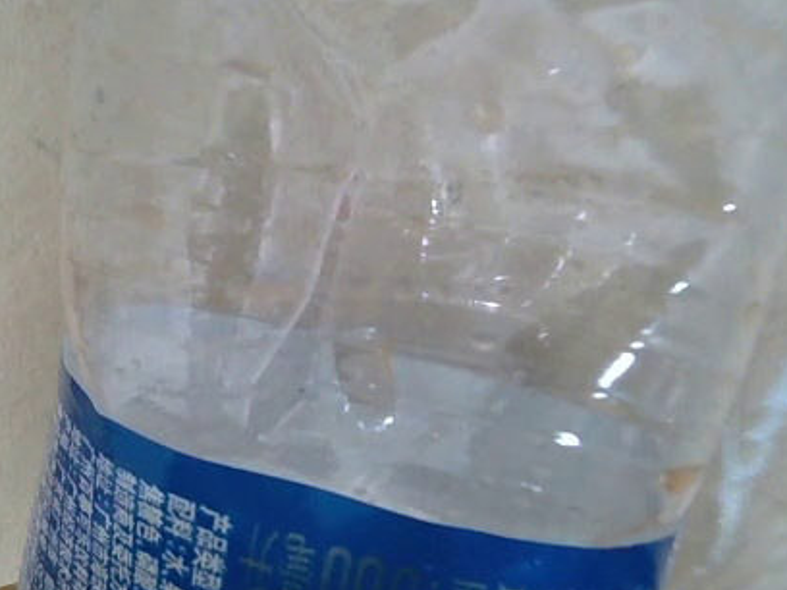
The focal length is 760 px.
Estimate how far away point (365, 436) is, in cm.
6.1
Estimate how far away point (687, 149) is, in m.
0.09
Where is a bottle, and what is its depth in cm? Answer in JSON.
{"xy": [581, 135], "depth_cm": 9.2}
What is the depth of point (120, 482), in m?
0.06
